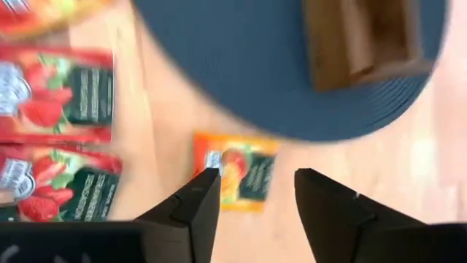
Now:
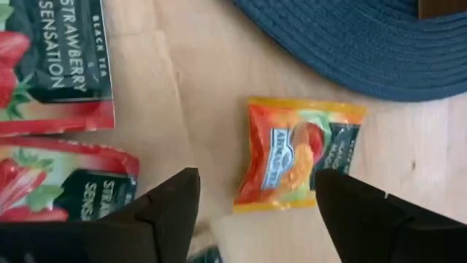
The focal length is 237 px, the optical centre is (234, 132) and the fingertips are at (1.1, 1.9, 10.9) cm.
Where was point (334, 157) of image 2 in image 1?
[256, 175]
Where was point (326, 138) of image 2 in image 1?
[249, 161]
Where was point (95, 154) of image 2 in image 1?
[97, 157]
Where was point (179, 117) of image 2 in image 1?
[151, 141]
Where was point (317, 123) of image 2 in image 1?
[243, 150]
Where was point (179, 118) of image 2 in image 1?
[150, 141]
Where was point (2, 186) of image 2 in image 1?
[39, 172]
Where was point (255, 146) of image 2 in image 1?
[196, 161]
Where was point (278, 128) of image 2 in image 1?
[213, 150]
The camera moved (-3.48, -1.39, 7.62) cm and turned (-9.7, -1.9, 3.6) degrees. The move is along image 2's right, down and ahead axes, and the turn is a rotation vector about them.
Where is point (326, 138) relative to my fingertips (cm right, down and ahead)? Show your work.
Same point in image 1: (249, 161)
Lens distortion: small
Without the rotation = (249, 161) rotated by (9.7, 1.9, -3.6) degrees = (257, 120)
Shift in x = 257 - 326 = -69 px
Pixels from centre = 257 - 234 = 23 px
Depth = (focal length × move right - pixels from centre × move ahead) / shift = (237 × (-3.48) - 23 × 7.62) / (-69) = (-824.76 - 175.26) / (-69) = -1000.02 / (-69) = 14.5 cm
Right of the camera = (x - centre x) × depth / focal length = (326 - 234) × 14.5 / 237 = 5.6 cm
Down from the camera = (y - centre y) × depth / focal length = (138 - 132) × 14.5 / 237 = 0.4 cm
From the fingertips = (right, down, depth) - fingertips = (5.6, 0.4, 14.5) - (1.1, 1.9, 10.9) = (4.5, -1.5, 3.6) cm
Between the fingers? no
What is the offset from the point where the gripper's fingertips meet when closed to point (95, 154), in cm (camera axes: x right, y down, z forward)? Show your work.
Same point in image 1: (97, 157)
Lens distortion: small
Without the rotation = (97, 157) rotated by (9.7, 1.9, -3.6) degrees = (109, 125)
Shift in y = 125 - 154 = -29 px
Pixels from centre = 125 - 132 = -7 px
Depth = (focal length × move down - pixels from centre × move ahead) / shift = (237 × (-1.39) - (-7) × 7.62) / (-29) = (-329.43 - (-53.34)) / (-29) = -276.09 / (-29) = 9.5 cm
Right of the camera = (x - centre x) × depth / focal length = (95 - 234) × 9.5 / 237 = -5.6 cm
Down from the camera = (y - centre y) × depth / focal length = (154 - 132) × 9.5 / 237 = 0.9 cm
From the fingertips = (right, down, depth) - fingertips = (-5.6, 0.9, 9.5) - (1.1, 1.9, 10.9) = (-6.7, -1.0, -1.4) cm
Between the fingers? no
